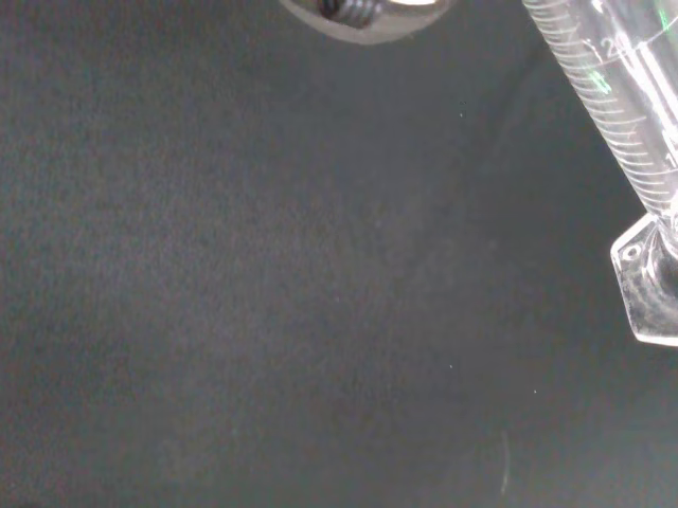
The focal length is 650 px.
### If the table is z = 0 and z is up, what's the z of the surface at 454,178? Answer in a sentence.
Its height is 0.0 cm.

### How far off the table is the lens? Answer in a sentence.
It's 26.7 cm up.

